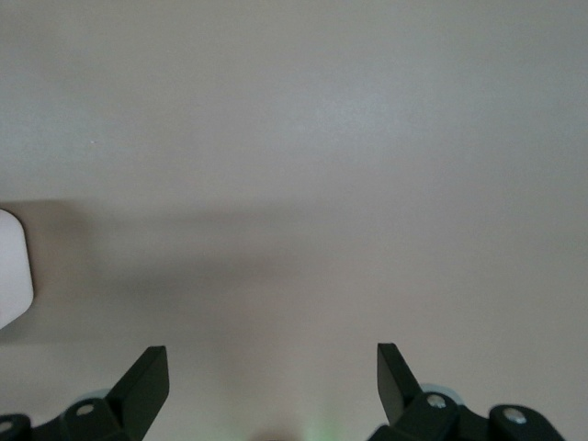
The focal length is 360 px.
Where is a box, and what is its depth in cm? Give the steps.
Pixel: (11, 266)
Edges: (16, 218), (16, 318)
Span in pixels = 318 - 218 = 100 px
Real span ≈ 16.8 cm
Distance from the camera = focal length × real span / span in pixels = 360 × 16.8 / 100 = 60.5 cm
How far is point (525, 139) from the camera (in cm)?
58.3
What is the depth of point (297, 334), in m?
0.65
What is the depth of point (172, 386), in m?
0.67
